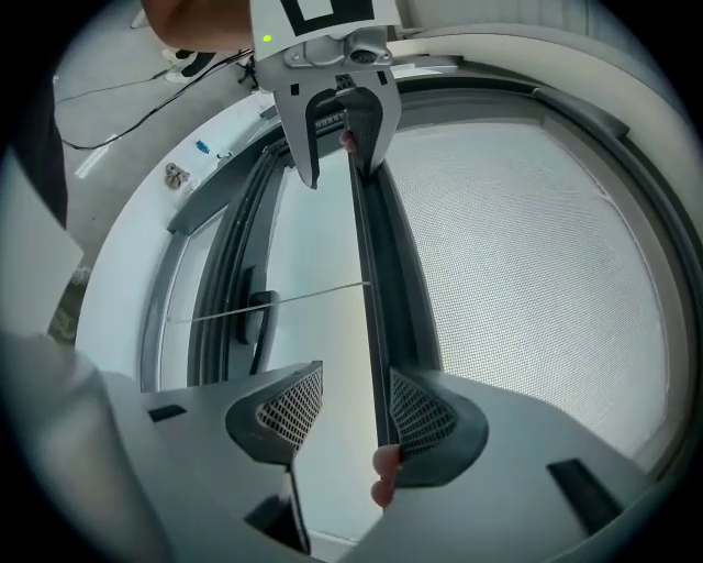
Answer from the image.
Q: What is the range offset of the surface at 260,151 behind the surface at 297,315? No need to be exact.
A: 0.14m
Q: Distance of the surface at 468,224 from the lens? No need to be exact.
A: 0.19m
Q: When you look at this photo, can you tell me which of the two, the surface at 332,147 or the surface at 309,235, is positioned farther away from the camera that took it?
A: The surface at 332,147
